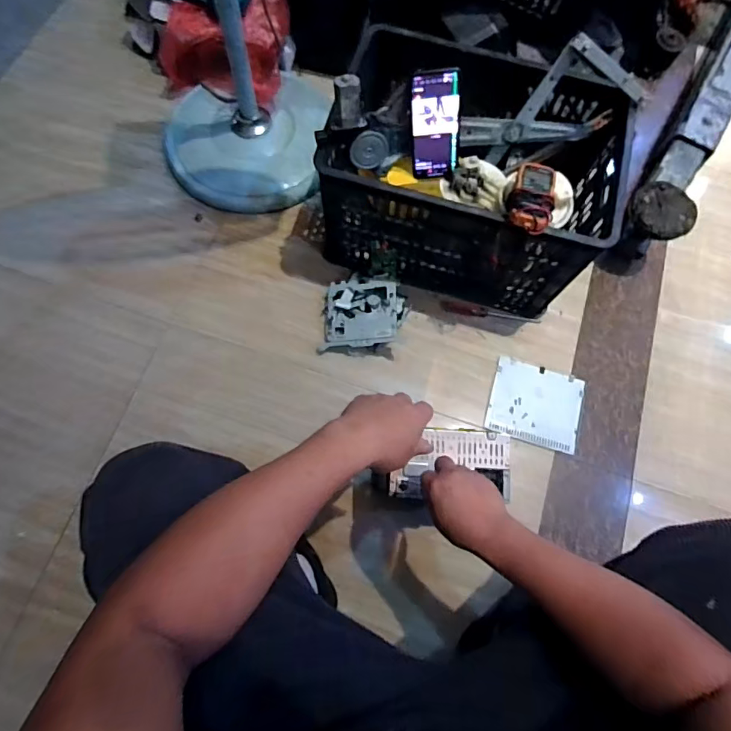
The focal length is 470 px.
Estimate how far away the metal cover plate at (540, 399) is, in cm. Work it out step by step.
Edge pixels: (489, 392), (579, 419)
Physical span: about 18.3 cm
Span in pixels = sqrt((579 - 489)^2 + (419 - 392)^2) = 94 px
Distance = focal length * physical span / span in pixels = 470 * 18.3 / 94 = 91.5 cm
